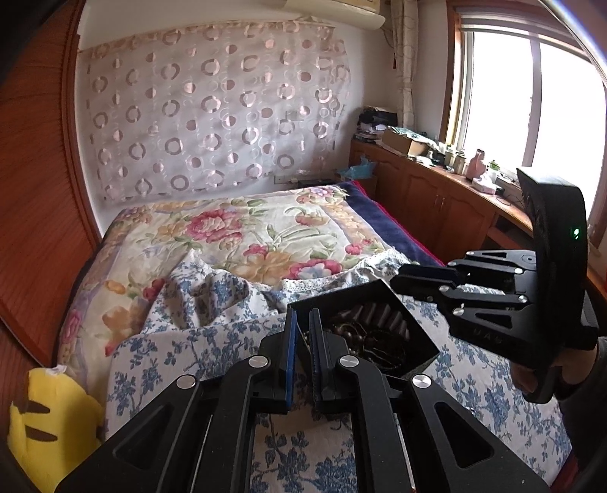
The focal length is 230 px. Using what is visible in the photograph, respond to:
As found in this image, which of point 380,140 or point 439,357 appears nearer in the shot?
point 439,357

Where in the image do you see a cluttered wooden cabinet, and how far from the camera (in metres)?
[436,190], 1.308 metres

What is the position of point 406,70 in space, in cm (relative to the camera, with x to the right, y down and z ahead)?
(89.5, -163.0, 138.1)

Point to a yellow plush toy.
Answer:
(49, 417)

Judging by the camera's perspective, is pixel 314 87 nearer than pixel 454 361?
No

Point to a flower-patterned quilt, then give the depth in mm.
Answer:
(235,235), 965 mm

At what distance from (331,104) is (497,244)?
170.7cm

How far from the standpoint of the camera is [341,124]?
188.8cm

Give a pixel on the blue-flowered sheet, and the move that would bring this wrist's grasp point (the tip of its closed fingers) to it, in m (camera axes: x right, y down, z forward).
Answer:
(182, 353), offset (-0.149, 0.083, 0.113)

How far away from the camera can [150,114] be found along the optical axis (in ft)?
4.106

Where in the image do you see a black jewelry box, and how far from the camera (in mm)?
(414,355), 234 mm

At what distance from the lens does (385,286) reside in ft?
0.915

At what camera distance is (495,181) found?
1130 mm

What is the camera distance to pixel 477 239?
108.9 centimetres

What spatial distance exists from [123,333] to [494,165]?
205.8 cm

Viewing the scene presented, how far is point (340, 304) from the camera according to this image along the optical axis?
279mm

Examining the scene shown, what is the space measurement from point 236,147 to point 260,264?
4.485 ft

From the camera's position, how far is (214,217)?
1.079 meters

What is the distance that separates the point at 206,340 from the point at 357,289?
19.8 cm

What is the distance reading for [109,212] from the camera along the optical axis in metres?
1.514

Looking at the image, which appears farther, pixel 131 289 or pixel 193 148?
pixel 193 148

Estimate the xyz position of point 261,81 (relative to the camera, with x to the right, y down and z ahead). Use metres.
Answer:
(-0.330, -1.400, 1.438)
